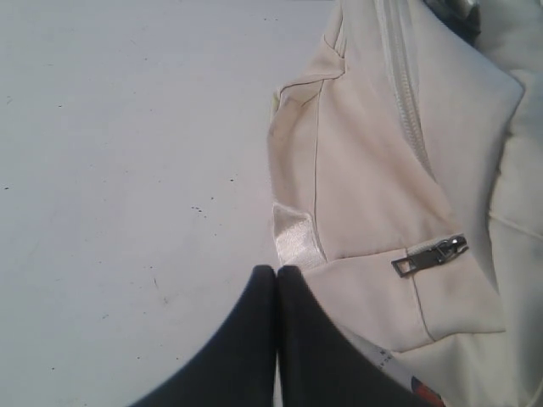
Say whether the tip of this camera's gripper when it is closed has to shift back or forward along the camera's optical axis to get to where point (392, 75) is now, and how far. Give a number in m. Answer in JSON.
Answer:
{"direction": "forward", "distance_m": 0.043}

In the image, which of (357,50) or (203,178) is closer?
(357,50)

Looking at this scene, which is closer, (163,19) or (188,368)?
(188,368)

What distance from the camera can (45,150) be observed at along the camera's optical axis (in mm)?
366

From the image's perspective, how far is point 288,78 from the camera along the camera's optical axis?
468 millimetres

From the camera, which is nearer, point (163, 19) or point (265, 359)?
point (265, 359)

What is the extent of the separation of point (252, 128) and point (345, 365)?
0.34 m

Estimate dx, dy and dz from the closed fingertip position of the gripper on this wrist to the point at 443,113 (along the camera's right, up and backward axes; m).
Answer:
(0.058, 0.056, -0.024)

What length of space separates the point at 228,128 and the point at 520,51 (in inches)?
10.47

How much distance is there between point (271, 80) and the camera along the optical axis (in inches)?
18.22

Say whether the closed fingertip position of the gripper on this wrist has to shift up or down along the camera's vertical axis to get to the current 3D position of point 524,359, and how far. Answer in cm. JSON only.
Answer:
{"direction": "down", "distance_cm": 3.2}

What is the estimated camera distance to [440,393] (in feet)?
0.69

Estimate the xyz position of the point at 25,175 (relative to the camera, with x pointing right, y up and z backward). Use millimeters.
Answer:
(-200, 8, -344)

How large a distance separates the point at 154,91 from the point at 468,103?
0.36m

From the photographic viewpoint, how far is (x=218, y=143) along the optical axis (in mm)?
378

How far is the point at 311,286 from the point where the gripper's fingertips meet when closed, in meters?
0.14

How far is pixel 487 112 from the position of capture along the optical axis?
0.13m

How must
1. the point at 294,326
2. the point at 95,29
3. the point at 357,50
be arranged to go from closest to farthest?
1. the point at 294,326
2. the point at 357,50
3. the point at 95,29

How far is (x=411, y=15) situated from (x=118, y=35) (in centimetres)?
46.5

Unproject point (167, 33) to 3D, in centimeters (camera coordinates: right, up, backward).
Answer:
(-13.4, 19.7, -54.7)

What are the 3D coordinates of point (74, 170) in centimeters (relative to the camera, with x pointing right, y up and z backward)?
(-16.2, 1.2, -34.8)

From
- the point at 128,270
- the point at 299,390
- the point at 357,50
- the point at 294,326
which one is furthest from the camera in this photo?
the point at 128,270

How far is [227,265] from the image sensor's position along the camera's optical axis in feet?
0.93

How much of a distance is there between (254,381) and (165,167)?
11.99 inches

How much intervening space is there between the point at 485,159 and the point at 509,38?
7.5 cm

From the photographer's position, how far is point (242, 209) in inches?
12.55

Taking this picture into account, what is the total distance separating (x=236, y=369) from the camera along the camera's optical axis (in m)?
0.07
